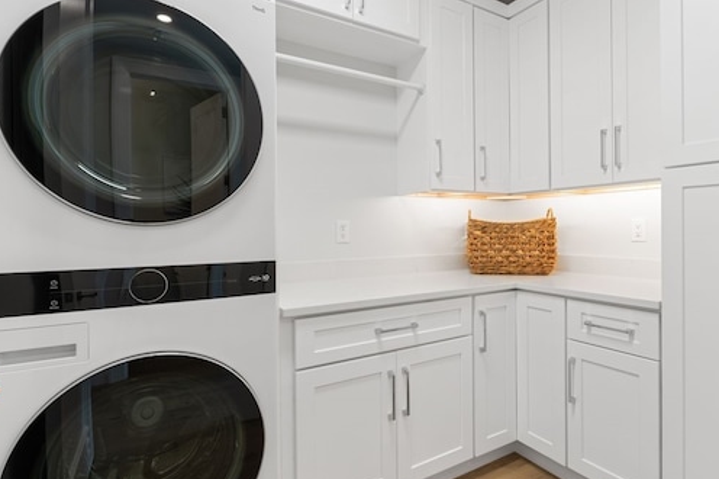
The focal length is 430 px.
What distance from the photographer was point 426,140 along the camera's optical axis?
2154 mm

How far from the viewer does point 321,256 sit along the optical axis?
7.36 feet

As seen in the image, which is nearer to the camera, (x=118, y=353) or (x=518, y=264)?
(x=118, y=353)

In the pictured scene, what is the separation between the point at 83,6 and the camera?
42.8 inches

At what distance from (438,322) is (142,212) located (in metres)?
1.19

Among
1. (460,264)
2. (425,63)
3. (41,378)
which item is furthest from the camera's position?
(460,264)

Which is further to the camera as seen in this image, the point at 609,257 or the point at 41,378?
the point at 609,257

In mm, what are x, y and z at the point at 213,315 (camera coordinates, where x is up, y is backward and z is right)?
(-210, -1254, -399)

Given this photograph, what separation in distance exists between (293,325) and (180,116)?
751mm

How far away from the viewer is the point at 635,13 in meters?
1.74

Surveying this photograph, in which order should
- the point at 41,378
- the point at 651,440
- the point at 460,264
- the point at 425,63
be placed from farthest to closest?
the point at 460,264, the point at 425,63, the point at 651,440, the point at 41,378

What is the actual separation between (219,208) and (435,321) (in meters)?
1.01

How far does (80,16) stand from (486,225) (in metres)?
1.98

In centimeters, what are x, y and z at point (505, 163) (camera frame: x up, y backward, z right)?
(43, -239, 83)

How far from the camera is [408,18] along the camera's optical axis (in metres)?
2.02

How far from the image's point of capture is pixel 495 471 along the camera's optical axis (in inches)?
80.8

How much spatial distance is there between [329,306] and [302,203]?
2.56ft

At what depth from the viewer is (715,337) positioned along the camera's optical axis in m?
1.31

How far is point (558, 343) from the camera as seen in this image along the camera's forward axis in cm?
184

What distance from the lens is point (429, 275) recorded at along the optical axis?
2.43 metres

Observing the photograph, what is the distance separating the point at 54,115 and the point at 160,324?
0.56 meters

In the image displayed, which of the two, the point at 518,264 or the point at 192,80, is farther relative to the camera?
the point at 518,264

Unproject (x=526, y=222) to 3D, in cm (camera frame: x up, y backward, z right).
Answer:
(9, -236, 95)
